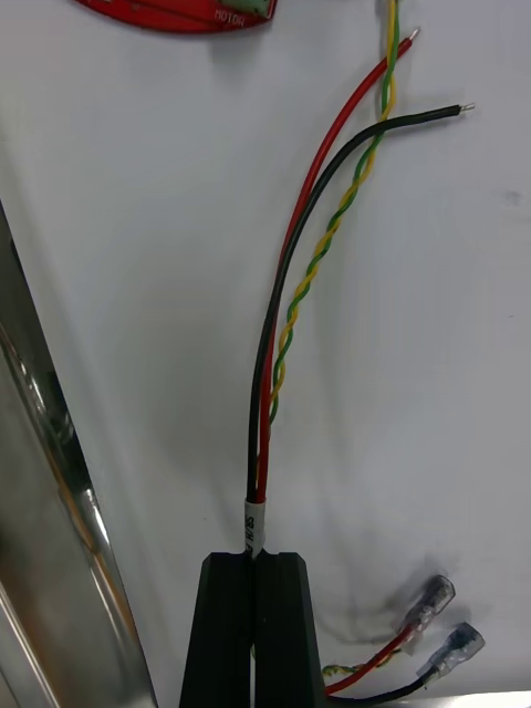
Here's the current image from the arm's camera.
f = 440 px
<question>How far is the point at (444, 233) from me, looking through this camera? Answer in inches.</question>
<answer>Roughly 3.8 in</answer>
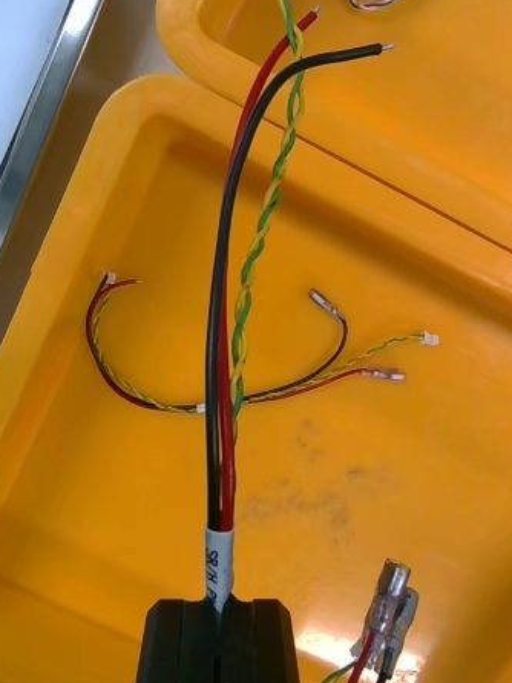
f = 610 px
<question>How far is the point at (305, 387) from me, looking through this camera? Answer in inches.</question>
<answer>Roughly 12.4 in</answer>
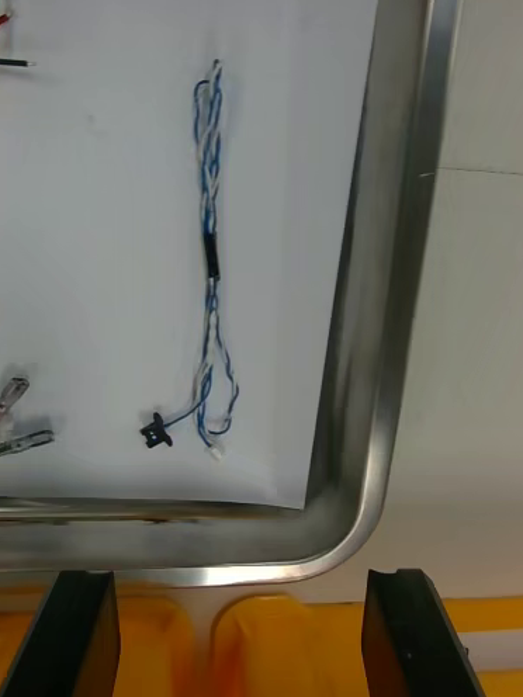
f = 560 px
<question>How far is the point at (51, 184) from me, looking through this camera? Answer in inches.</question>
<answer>Roughly 7.7 in</answer>
